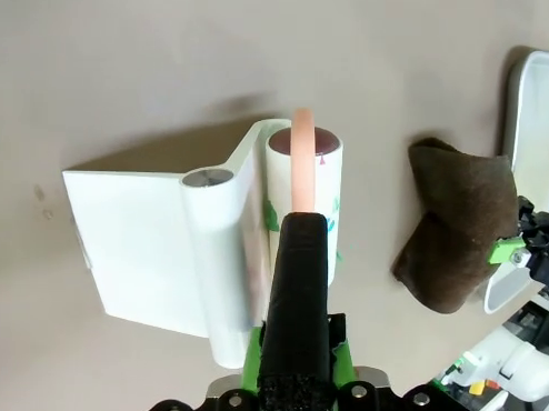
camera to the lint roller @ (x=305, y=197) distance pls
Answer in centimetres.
19.4 cm
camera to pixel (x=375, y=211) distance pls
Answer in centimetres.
34.7 cm
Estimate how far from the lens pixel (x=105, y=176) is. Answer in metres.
0.198 m
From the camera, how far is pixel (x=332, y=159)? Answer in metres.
0.214 m
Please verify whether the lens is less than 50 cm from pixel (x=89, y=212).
Yep
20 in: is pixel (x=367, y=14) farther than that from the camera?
Nope
